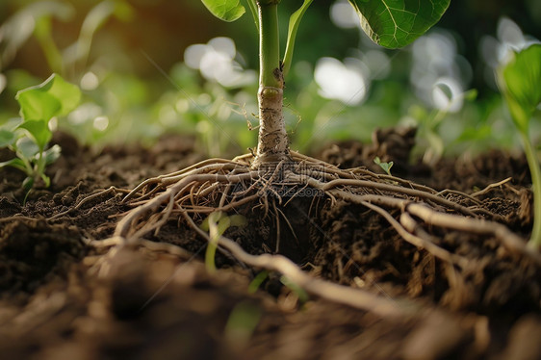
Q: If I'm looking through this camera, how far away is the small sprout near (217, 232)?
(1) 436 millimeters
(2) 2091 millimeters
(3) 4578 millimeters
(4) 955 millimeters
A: (1)
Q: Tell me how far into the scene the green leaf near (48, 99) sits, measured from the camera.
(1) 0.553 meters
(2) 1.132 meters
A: (1)
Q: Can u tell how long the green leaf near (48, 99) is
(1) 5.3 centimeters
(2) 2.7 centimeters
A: (1)
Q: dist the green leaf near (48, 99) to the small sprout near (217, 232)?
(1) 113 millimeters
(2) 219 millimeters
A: (2)
